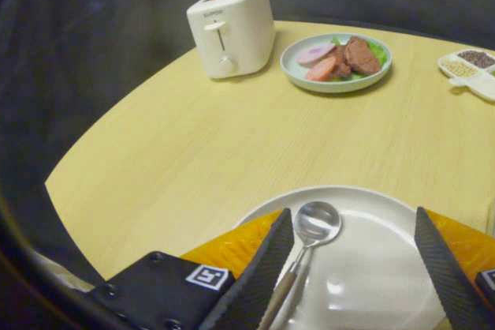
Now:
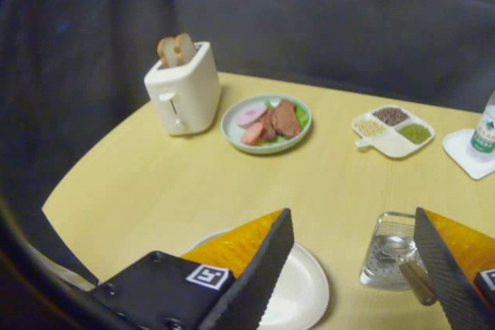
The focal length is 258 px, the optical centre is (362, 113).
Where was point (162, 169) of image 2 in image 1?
[200, 117]
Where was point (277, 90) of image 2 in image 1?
[342, 31]
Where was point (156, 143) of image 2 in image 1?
[195, 91]
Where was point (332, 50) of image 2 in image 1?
out of view
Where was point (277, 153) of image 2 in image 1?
[354, 92]
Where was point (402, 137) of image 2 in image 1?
out of view
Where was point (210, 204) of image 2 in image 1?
[265, 155]
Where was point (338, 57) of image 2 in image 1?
[409, 1]
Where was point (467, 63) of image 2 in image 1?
out of view
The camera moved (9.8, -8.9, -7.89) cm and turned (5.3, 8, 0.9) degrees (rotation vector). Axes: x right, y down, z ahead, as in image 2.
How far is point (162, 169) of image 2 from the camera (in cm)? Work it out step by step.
Same point in image 1: (200, 117)
Lens distortion: too large to triangulate
Depth by eye ≈ 40.9 cm
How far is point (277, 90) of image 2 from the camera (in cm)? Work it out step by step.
Same point in image 1: (342, 31)
Lens distortion: too large to triangulate
Depth by eye ≈ 71.1 cm
